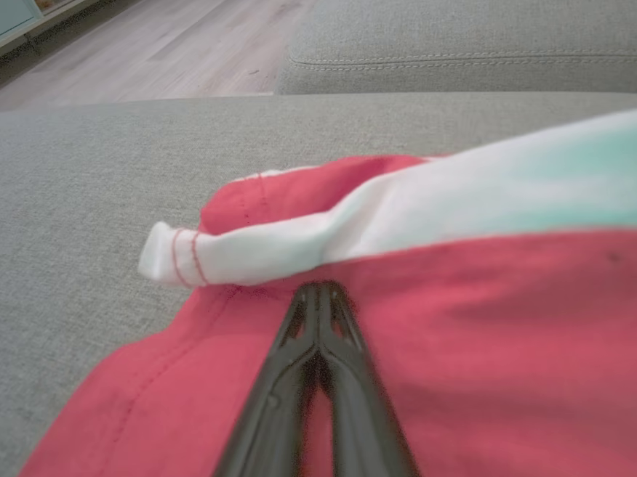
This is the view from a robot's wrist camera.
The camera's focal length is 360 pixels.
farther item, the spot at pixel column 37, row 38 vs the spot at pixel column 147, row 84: The spot at pixel column 37, row 38.
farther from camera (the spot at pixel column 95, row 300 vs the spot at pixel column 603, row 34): The spot at pixel column 603, row 34.
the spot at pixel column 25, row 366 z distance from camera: 4.4 inches.
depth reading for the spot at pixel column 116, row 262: 5.5 inches.
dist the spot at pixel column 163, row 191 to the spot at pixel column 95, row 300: 2.5 inches.
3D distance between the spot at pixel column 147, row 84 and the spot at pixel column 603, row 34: 54.6 inches.
